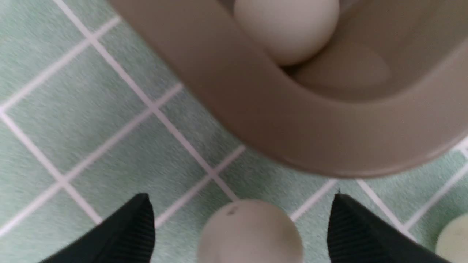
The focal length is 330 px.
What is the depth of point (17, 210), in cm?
13.8
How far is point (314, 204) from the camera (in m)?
0.15
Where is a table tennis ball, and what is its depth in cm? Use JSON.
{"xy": [249, 233], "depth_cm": 11.2}
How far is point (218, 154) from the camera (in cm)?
14.8
